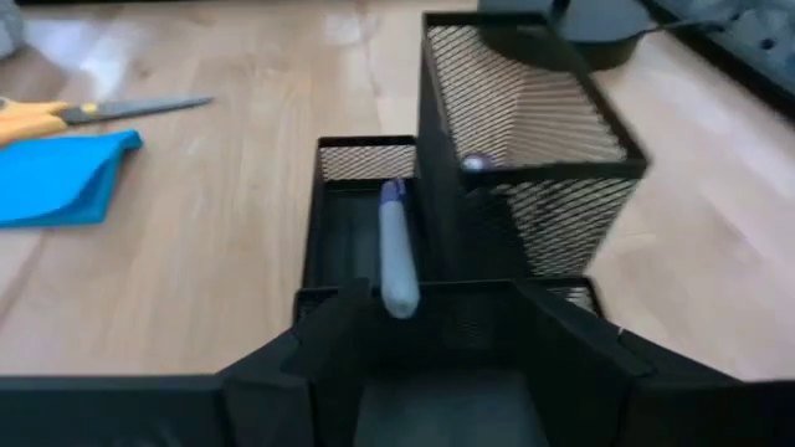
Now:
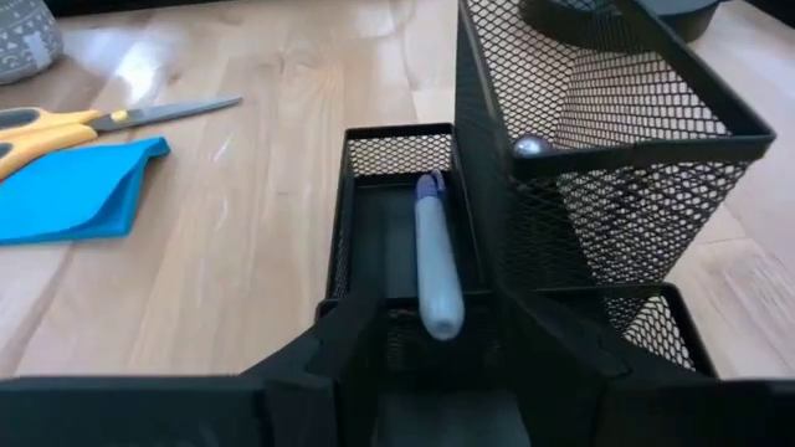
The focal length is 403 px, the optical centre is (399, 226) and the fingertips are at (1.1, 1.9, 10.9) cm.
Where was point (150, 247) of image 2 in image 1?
[126, 235]
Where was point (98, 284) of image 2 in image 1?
[73, 269]
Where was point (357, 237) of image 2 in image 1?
[326, 235]
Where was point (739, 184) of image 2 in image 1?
[634, 195]
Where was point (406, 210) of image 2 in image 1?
[371, 212]
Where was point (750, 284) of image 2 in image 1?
[651, 271]
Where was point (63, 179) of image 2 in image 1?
[35, 167]
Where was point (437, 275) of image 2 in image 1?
[399, 270]
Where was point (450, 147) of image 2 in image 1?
[412, 157]
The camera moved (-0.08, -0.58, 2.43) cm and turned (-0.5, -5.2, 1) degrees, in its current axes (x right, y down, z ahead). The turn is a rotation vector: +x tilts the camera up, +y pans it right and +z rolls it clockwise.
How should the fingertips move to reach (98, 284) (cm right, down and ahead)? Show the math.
Match in image 1: (73, 269)
Lens distortion: small
Without the rotation = (73, 269) rotated by (0.5, 5.2, -1) degrees = (130, 268)
Disparity in x = 130 − 98 = 32 px
Pixels from centre = 130 − 399 = -269 px
Depth = (focal length × move right − pixels from centre × move ahead) ÷ disparity = (403 × (-0.08) − (-269) × 2.43) ÷ 32 = (-32.24 − (-653.67)) ÷ 32 = 621.43 ÷ 32 = 19.4 cm
Right of the camera ≈ -14.7 cm
Down from the camera ≈ 2.9 cm
Offset = (right, down, depth) − fingertips = (-14.7, 2.9, 19.4) − (1.1, 1.9, 10.9) = (-15.8, 1.0, 8.5) cm
Between the fingers? no
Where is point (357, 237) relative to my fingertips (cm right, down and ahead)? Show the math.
Match in image 1: (326, 235)
Lens distortion: small
Without the rotation = (326, 235) rotated by (0.5, 5.2, -1) degrees = (363, 232)
Disparity in x = 363 − 357 = 6 px, too small to triangulate
Depth ≈ 18.9 cm
Right of the camera = (x − centre x) × depth ÷ focal length = (357 − 399) × 18.9 ÷ 403 = -2.0 cm
Down from the camera = (y − centre y) × depth ÷ focal length = (237 − 226) × 18.9 ÷ 403 = 0.5 cm
Offset = (right, down, depth) − fingertips = (-2.0, 0.5, 18.9) − (1.1, 1.9, 10.9) = (-3.1, -1.4, 8.0) cm
Between the fingers? no
